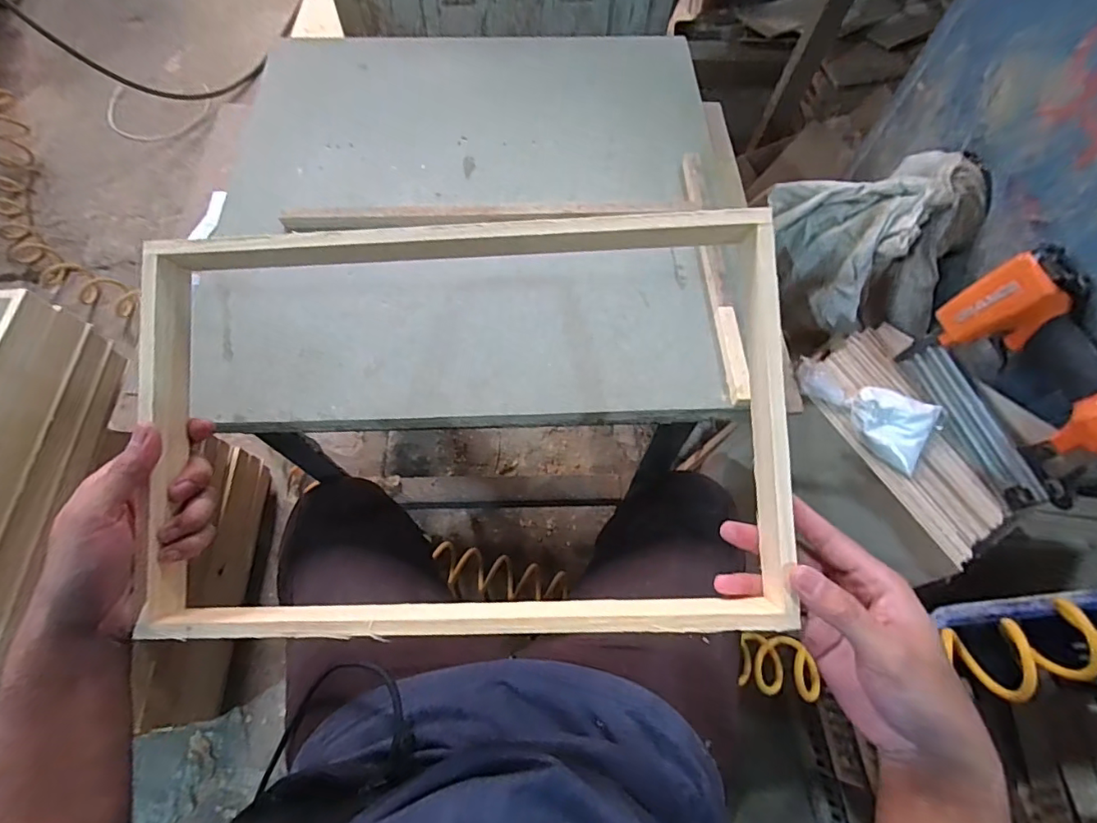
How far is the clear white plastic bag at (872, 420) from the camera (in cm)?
59.5
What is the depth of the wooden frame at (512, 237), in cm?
31.7
